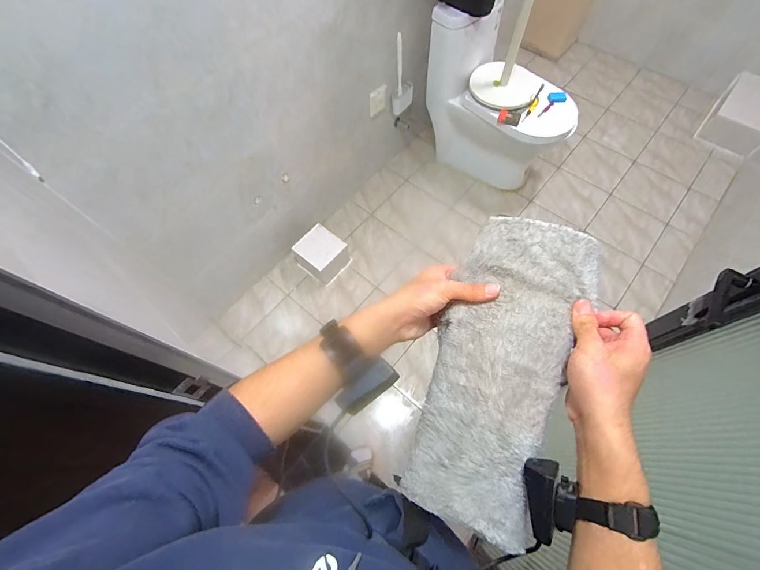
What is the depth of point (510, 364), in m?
0.38
